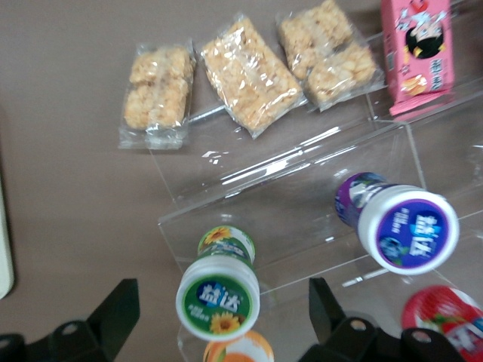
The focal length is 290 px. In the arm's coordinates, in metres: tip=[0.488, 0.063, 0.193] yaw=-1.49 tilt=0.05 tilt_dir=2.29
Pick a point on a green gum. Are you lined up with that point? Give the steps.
Green gum: at (219, 292)
Going straight down, the gripper lands at: (244, 200)
Gap right in the picture: about -0.008 m
Gap up in the picture: about -0.021 m
Picture right, in the arm's axes = (cos(yaw), sin(yaw)) = (cos(-1.49), sin(-1.49)) = (0.081, -0.997)
Picture up, in the arm's axes = (-sin(yaw), cos(yaw)) = (0.997, 0.081)
Move = gap right * picture right + gap up * picture up = -0.008 * (0.081, -0.997) + (-0.021) * (0.997, 0.081) = (-0.022, 0.006) m
New position = tip + move = (0.488, 0.063) + (-0.022, 0.006) = (0.466, 0.069) m
Distance to move = sqrt((-0.022)^2 + 0.006^2) = 0.023 m
Lined up (within 0.02 m)? 0.023 >= 0.02, so no
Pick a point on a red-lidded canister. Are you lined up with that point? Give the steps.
Red-lidded canister: at (446, 317)
Going straight down, the gripper lands at: (244, 200)
Gap right in the picture: about 0.129 m
Gap up in the picture: about -0.037 m
Picture right, in the arm's axes = (cos(yaw), sin(yaw)) = (cos(-1.49), sin(-1.49)) = (0.081, -0.997)
Picture up, in the arm's axes = (-sin(yaw), cos(yaw)) = (0.997, 0.081)
Move = gap right * picture right + gap up * picture up = 0.129 * (0.081, -0.997) + (-0.037) * (0.997, 0.081) = (-0.026, -0.132) m
New position = tip + move = (0.488, 0.063) + (-0.026, -0.132) = (0.462, -0.069) m
Distance to move = sqrt((-0.026)^2 + (-0.132)^2) = 0.135 m
Lined up (within 0.02 m)? 0.135 >= 0.02, so no
